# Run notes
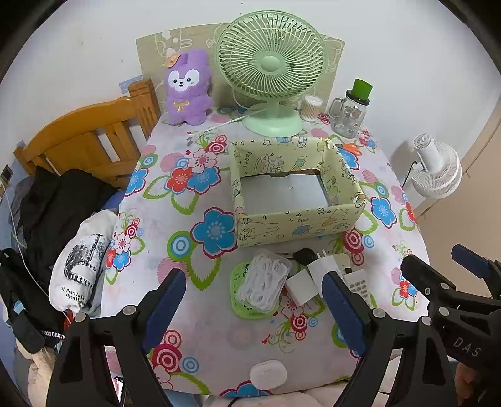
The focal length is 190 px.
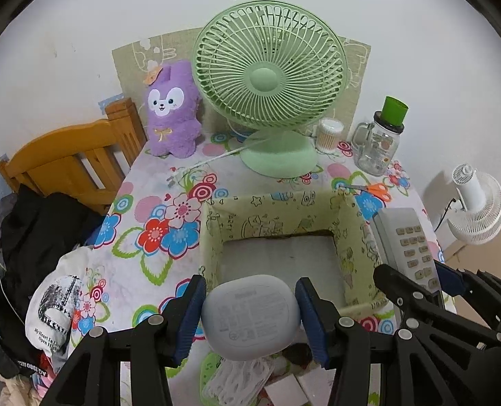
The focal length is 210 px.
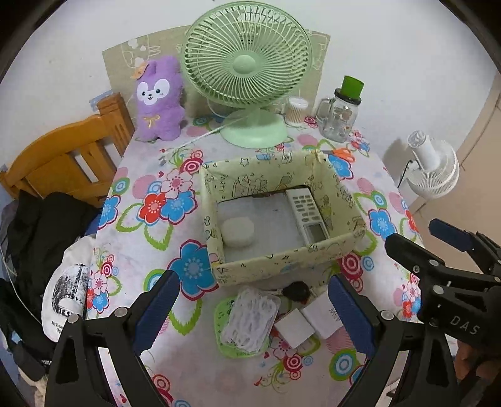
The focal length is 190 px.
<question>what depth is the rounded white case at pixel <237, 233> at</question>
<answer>28.3cm.</answer>
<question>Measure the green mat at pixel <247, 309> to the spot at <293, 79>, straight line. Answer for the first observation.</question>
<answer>41.2cm.</answer>
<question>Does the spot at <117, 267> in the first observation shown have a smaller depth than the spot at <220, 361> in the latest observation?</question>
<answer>No.</answer>
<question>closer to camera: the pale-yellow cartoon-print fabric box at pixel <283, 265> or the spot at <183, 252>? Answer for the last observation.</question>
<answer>The pale-yellow cartoon-print fabric box at pixel <283, 265>.</answer>
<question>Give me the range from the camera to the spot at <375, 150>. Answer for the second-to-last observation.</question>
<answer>38.6cm.</answer>
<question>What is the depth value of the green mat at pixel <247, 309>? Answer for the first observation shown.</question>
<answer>26.4cm.</answer>
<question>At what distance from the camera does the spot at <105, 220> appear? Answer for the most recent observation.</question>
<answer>31.0cm.</answer>
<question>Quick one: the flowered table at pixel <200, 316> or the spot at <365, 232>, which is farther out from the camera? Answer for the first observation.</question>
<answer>The spot at <365, 232>.</answer>
